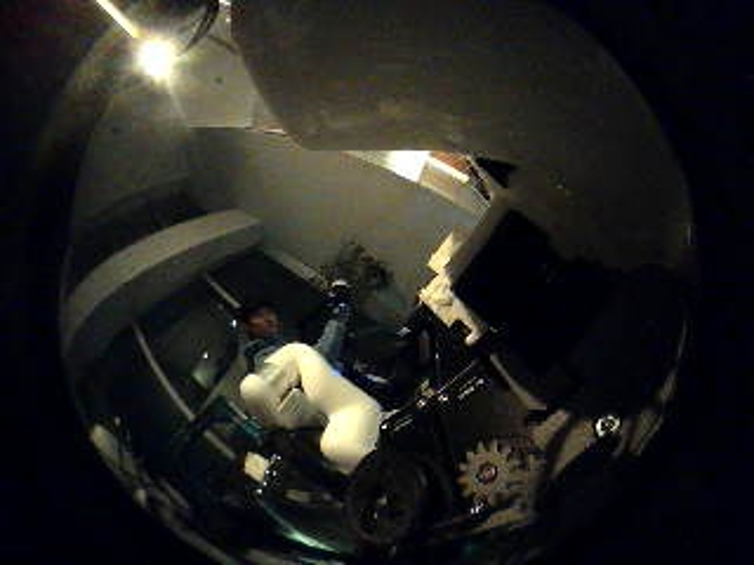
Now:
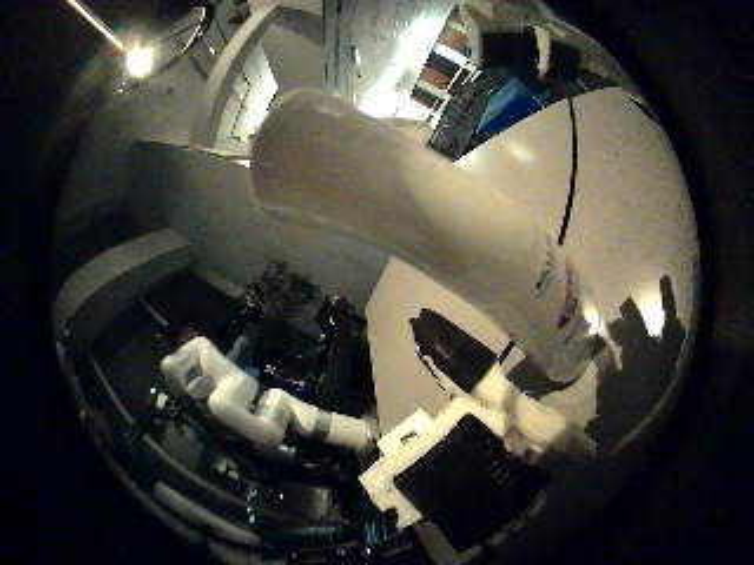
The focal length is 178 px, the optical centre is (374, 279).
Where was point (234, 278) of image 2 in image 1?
[307, 261]
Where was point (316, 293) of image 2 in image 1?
[389, 279]
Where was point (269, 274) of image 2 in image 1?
[343, 257]
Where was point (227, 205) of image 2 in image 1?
[298, 186]
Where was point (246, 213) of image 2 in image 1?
[319, 193]
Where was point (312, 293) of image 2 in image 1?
[385, 279]
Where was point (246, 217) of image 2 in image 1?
[319, 198]
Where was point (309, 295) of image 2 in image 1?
[383, 281]
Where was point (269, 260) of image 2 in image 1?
[343, 242]
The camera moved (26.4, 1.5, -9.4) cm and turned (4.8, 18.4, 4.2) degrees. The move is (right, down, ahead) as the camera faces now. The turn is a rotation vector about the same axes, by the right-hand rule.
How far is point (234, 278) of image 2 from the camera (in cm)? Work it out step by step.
In image 1: (307, 261)
Lens distortion: too large to triangulate
Estimated depth ≈ 243.8 cm
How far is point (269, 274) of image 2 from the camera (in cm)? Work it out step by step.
In image 1: (343, 257)
Lens distortion: too large to triangulate
Estimated depth ≈ 220.3 cm
